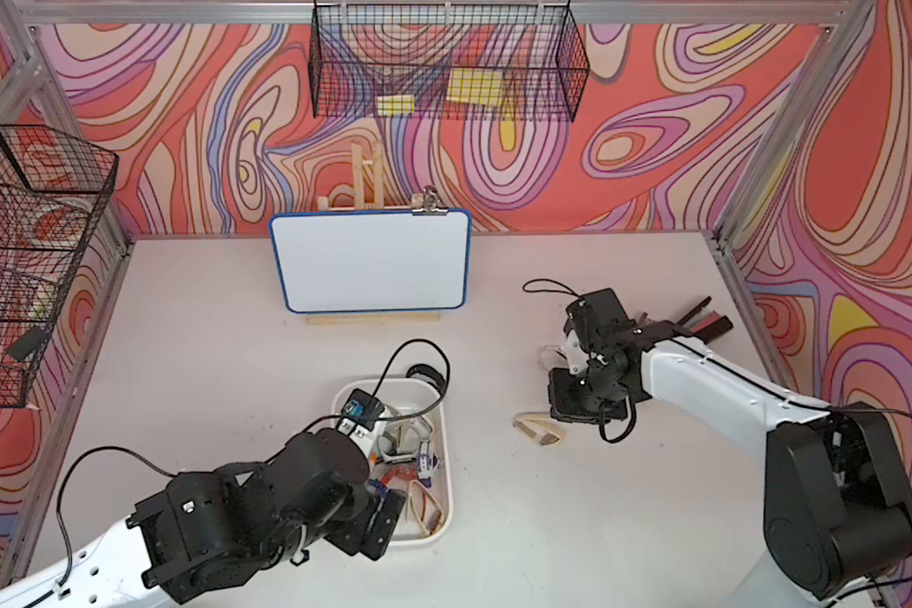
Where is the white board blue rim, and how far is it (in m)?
(348, 260), 0.985 m
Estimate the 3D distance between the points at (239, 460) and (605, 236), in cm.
94.4
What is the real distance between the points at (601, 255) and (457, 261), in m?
0.396
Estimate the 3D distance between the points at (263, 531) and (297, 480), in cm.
5.0
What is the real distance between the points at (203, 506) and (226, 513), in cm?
1.8
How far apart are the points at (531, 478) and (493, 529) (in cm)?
9.1
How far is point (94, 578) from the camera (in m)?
0.444
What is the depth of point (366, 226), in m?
0.937
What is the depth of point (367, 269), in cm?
100.0
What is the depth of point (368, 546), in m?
0.621
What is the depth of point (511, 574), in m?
0.838
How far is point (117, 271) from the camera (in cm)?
123.8
